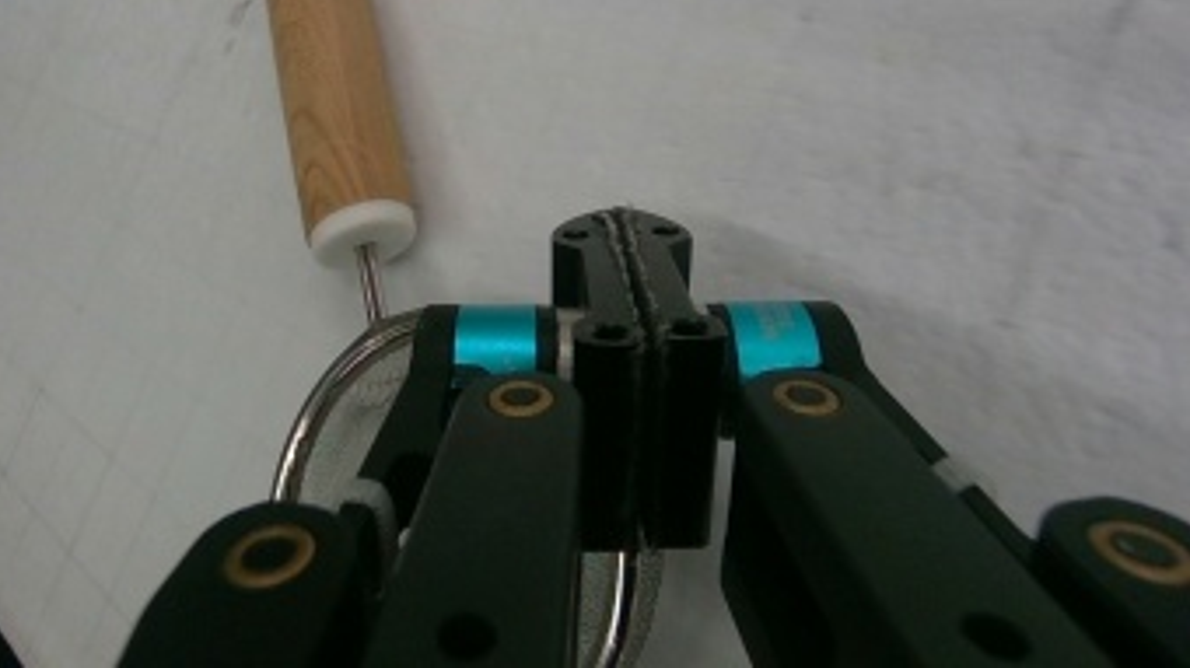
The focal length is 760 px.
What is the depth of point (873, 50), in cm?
11.4
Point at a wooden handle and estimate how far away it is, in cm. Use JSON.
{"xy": [327, 47], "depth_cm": 15.5}
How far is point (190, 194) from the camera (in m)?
0.189
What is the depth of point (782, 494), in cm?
6.2
